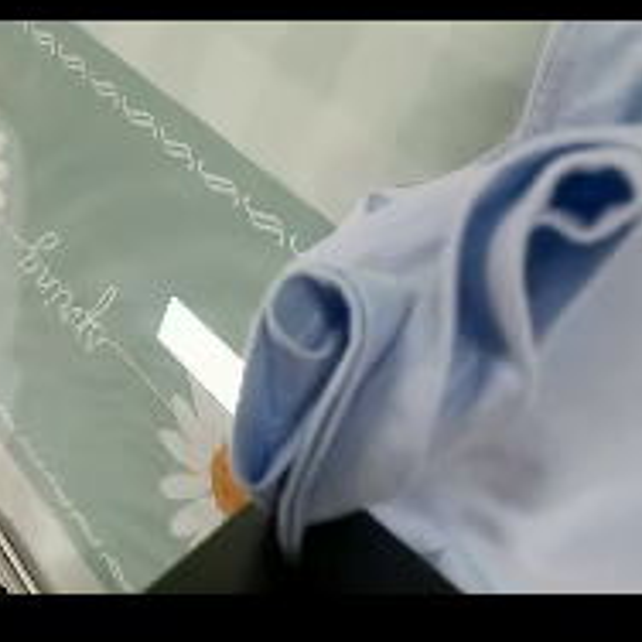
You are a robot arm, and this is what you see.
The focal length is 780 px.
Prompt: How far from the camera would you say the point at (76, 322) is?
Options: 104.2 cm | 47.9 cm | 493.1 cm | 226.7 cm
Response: 47.9 cm

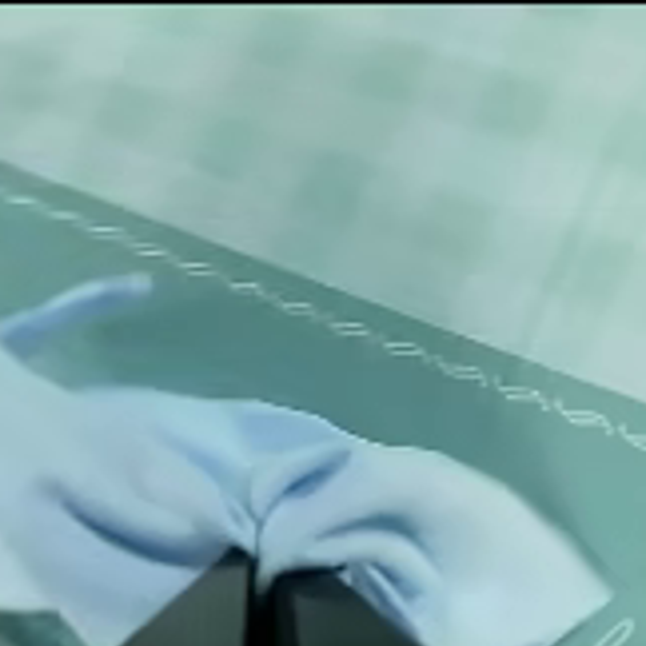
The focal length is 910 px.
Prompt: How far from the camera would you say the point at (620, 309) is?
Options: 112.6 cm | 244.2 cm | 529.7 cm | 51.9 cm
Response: 51.9 cm

